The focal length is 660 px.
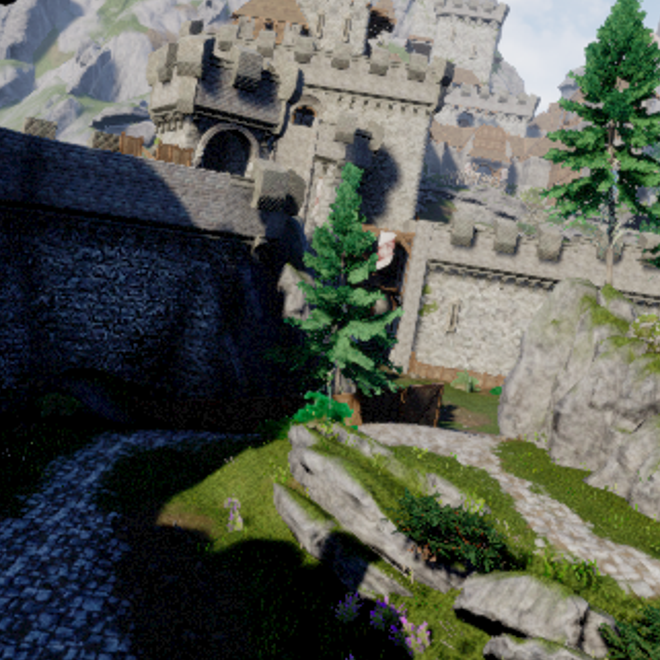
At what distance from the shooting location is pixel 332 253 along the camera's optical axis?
86.4 ft

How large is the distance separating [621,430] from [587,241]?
28.5 metres

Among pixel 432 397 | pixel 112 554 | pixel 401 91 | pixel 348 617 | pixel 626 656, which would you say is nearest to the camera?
pixel 626 656

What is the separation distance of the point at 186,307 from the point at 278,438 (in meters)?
8.87

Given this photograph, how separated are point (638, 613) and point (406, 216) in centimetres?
4136

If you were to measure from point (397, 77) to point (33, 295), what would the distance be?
35260 mm

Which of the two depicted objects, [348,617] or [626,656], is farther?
[348,617]

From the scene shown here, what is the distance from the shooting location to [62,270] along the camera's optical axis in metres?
25.9

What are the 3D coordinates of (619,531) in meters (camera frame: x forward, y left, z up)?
(17.87, -7.09, -4.82)

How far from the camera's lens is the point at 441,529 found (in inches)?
622

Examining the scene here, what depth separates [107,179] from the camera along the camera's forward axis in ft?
83.8

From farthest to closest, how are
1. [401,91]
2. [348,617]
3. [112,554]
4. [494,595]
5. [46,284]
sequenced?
1. [401,91]
2. [46,284]
3. [112,554]
4. [348,617]
5. [494,595]

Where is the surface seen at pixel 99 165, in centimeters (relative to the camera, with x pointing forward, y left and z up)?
(2524, 936, 673)

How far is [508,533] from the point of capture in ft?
50.9

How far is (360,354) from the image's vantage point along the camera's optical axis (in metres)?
26.2

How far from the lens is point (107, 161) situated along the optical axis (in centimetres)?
2537

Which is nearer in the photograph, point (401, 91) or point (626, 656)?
point (626, 656)

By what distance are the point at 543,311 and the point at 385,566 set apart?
1438 cm

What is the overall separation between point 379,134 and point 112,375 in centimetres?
2953

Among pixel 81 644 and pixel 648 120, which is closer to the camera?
pixel 81 644

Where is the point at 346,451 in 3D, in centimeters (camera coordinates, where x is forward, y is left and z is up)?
(1948, -37, -330)

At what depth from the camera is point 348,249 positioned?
88.5ft

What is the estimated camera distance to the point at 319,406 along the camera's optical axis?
22.4 metres
